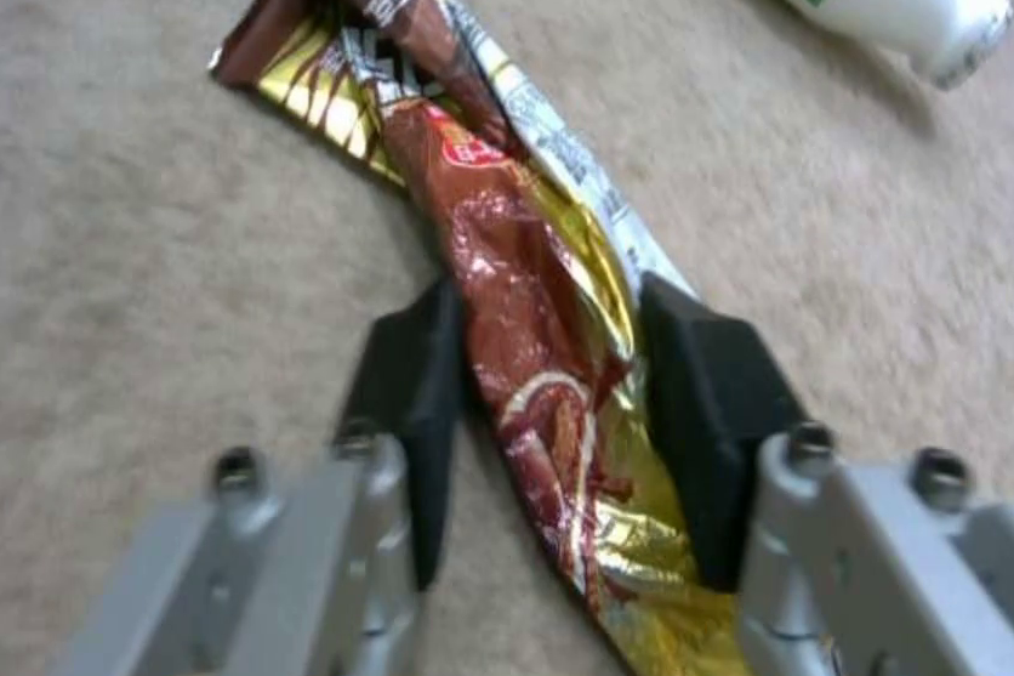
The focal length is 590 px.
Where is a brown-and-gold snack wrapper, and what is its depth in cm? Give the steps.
Location: (548, 251)
Edge pixels: (465, 344), (641, 222)
Size in pixels = √((641 - 465)² + (344 - 222)²) = 214 px
True size ≈ 4.7 cm
Distance from the camera = focal length × true size / size in pixels = 590 × 4.7 / 214 = 13.0 cm
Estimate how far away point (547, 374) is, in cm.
13.0
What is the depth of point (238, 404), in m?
0.13
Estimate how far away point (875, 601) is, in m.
0.07
